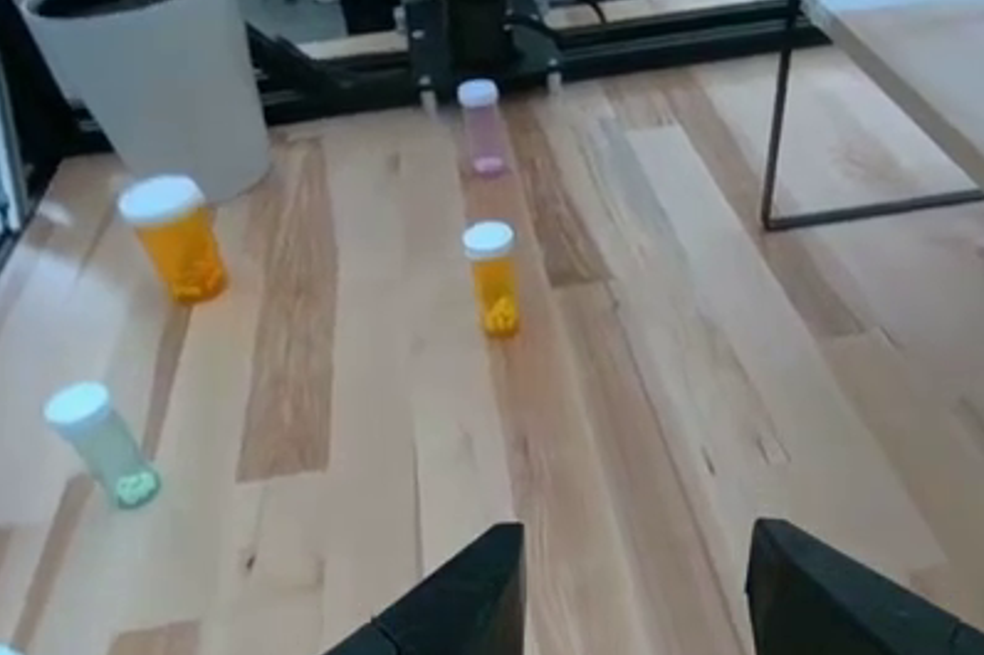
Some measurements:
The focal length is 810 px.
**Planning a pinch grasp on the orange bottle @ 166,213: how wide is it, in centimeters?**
4.2 centimeters, roughly.

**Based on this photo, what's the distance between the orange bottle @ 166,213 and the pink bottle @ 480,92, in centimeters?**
~22.0 centimeters

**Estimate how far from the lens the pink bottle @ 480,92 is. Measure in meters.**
0.548 meters, roughly.

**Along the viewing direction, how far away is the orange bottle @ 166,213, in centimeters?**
It's 45.9 centimeters away.

